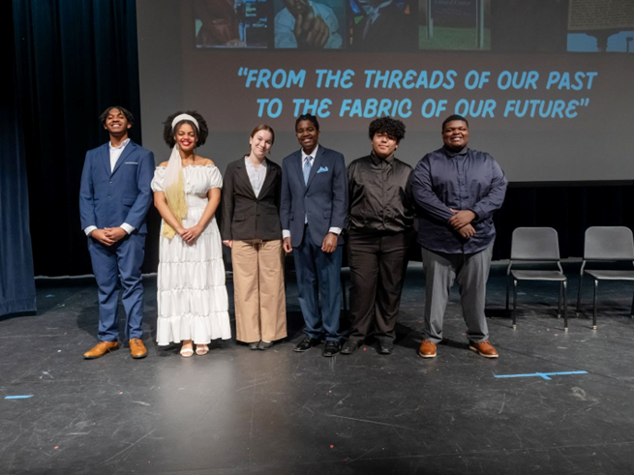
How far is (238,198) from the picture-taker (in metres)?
3.55

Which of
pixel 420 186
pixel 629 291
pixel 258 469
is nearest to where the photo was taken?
pixel 258 469

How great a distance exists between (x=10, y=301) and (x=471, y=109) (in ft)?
14.3

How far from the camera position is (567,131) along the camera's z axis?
17.8 ft

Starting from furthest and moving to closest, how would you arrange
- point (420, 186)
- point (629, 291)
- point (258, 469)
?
point (629, 291) > point (420, 186) > point (258, 469)

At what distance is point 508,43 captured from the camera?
17.3ft

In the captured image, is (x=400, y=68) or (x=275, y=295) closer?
(x=275, y=295)

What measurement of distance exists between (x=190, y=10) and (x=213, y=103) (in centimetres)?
82

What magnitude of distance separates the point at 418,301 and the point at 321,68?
7.50 feet

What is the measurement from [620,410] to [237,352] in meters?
2.14

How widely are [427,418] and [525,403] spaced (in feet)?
1.72

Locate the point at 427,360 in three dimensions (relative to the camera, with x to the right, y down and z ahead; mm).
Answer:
(664, 740, 3417)

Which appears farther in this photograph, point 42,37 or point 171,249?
point 42,37

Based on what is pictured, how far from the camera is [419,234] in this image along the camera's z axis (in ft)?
11.4

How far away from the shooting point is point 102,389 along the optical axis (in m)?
2.98

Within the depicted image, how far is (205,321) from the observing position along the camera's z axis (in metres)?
3.52

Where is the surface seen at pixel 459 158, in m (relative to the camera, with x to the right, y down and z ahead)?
(0.85, -0.47, 3.38)

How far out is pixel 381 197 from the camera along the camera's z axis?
3.40m

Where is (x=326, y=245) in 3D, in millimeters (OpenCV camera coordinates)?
(57, 46, 3377)

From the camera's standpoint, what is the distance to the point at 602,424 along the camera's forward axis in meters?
2.52

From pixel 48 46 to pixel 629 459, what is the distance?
5.99 m

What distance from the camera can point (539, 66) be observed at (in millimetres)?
5304

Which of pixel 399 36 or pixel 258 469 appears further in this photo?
pixel 399 36
